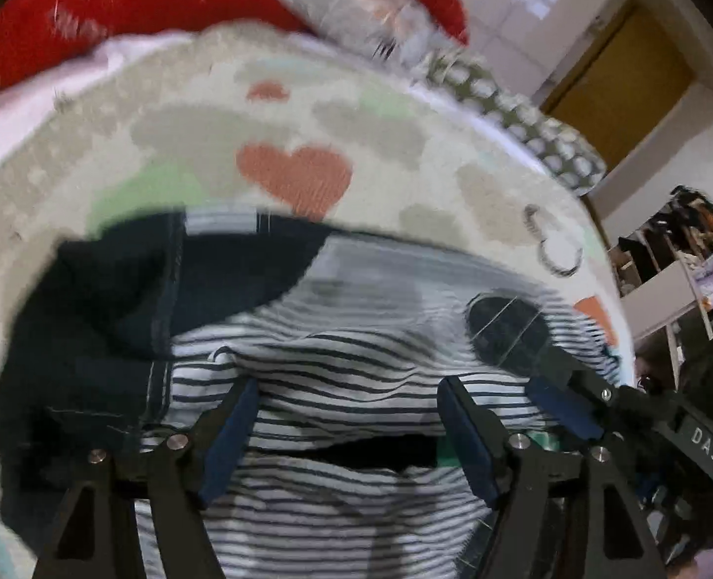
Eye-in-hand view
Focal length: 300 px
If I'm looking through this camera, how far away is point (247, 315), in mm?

137 mm

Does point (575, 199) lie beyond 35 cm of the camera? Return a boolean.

true

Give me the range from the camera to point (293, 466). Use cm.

11.4 cm

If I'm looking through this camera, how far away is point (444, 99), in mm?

455 mm

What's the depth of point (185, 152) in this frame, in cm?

18.9 cm

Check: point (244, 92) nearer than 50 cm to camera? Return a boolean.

true

